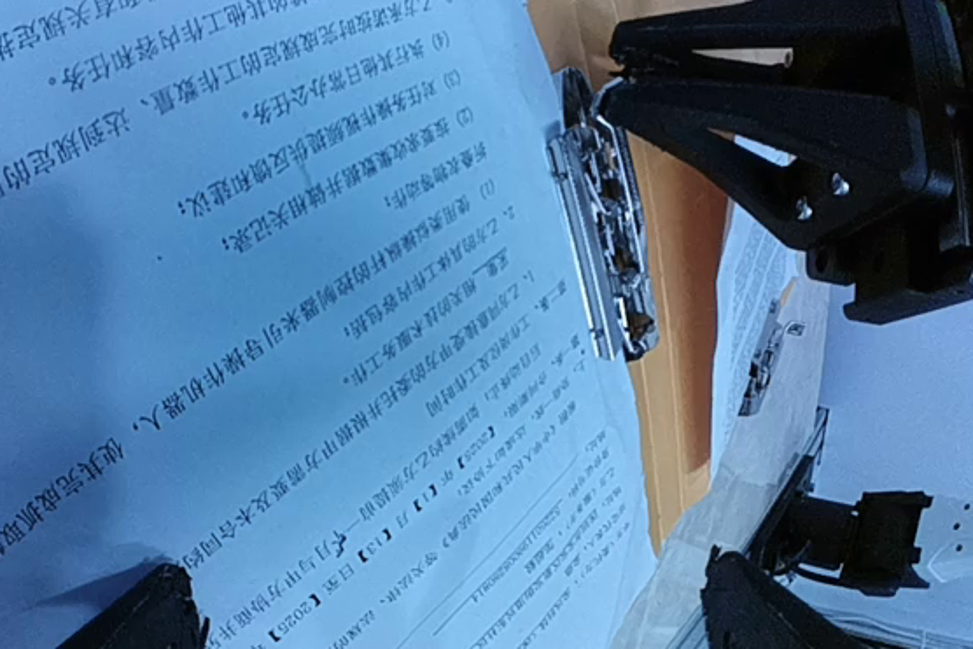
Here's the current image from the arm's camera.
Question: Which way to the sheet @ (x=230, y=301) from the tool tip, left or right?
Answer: left

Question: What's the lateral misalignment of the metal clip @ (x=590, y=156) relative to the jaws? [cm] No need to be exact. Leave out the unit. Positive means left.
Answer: -4

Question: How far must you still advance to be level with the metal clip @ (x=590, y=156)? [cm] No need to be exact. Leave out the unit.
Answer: 10

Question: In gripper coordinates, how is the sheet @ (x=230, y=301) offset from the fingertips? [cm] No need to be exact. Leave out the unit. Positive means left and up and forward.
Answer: (4, 4, 3)

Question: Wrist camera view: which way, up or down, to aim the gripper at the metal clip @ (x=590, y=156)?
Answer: up

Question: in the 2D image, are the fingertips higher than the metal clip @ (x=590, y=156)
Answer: no

